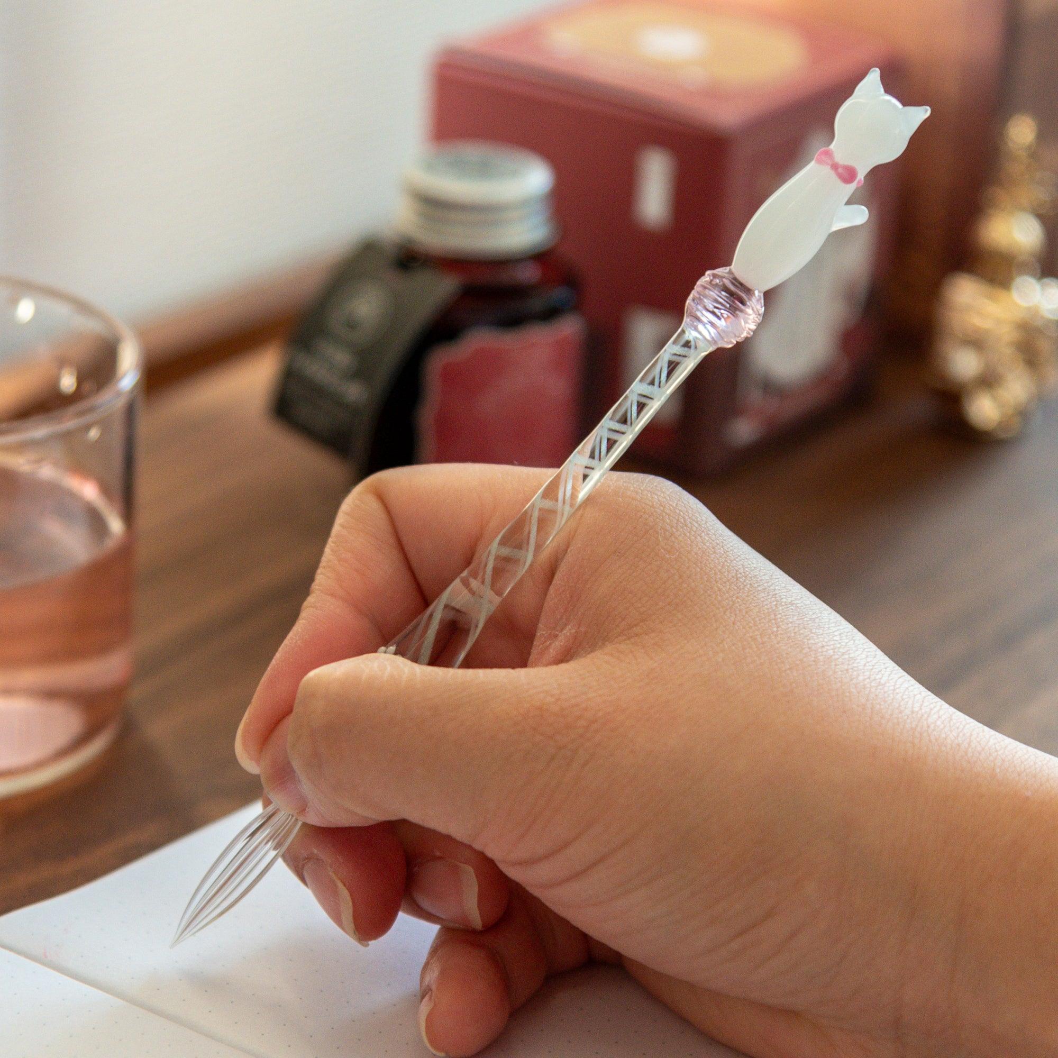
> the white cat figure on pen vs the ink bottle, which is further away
ink bottle
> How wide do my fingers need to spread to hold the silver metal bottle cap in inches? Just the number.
1.3
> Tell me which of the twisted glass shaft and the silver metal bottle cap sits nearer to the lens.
twisted glass shaft
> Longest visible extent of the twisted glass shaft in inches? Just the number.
5.3
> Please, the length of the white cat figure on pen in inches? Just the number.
1.3
